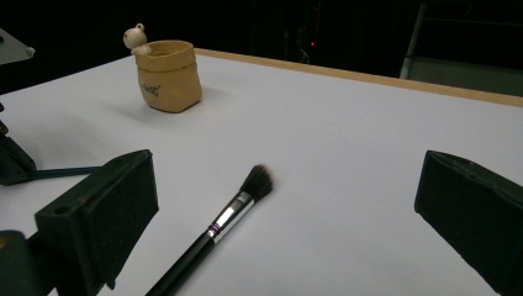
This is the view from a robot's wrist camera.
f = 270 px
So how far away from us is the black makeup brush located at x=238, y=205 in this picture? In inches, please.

About 7.9 in.

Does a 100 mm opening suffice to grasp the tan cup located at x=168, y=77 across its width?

yes

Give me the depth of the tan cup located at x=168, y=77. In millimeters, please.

The tan cup located at x=168, y=77 sits about 330 mm away.

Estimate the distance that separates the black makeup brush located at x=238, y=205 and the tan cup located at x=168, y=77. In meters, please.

0.208 m or so.

